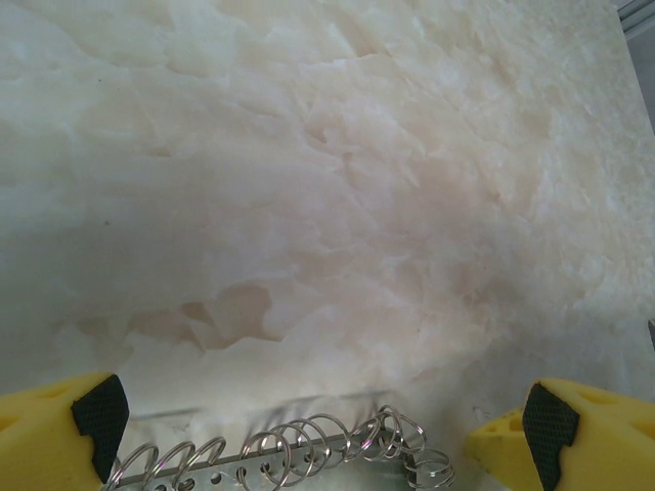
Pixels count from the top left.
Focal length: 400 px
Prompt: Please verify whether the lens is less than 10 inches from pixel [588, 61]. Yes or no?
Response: no

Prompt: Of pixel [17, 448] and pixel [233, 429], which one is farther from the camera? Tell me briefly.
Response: Pixel [233, 429], I'd say.

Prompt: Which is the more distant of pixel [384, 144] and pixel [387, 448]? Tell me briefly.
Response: Pixel [384, 144] sits farther back.

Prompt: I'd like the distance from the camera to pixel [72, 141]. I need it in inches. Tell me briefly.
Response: 6.1 inches.

